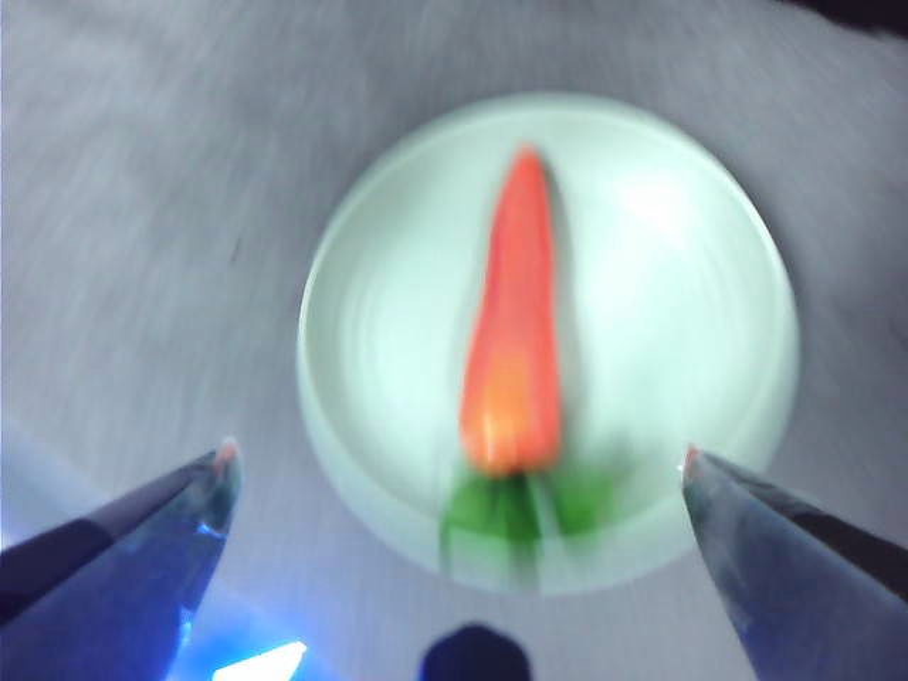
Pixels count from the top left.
> If you covered the half of the photo that does show the part of the green plate at x=678, y=322, which half would stay visible, right or left?
left
> Hit the green plate at x=678, y=322 from its right side, as seen in the image: would it move toward the picture's middle?
yes
